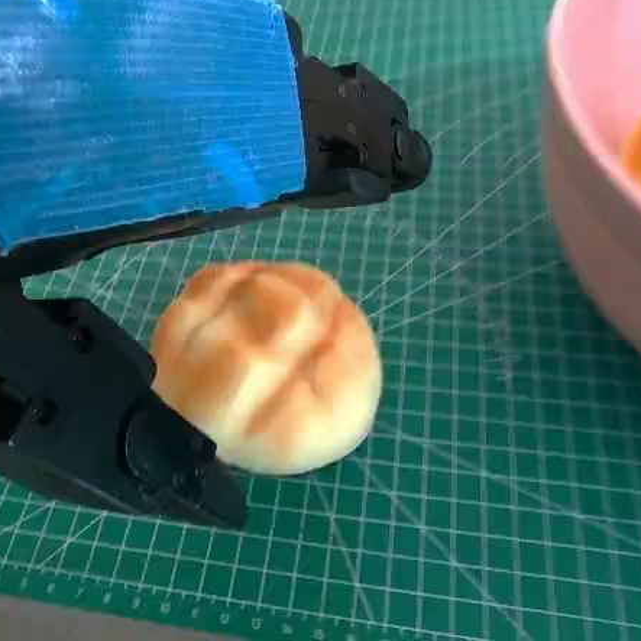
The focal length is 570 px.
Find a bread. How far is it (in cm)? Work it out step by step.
Position in the image: (266, 355)
Edges: (190, 279), (353, 447)
Size in pixels = sqrt((353 - 190)^2 + (447 - 279)^2) = 234 px
Physical size: about 7.2 cm
Depth = focal length * physical size / size in pixels = 570 * 7.2 / 234 = 17.5 cm
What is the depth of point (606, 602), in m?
0.17
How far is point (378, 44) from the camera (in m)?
0.33
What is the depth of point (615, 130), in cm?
20.7
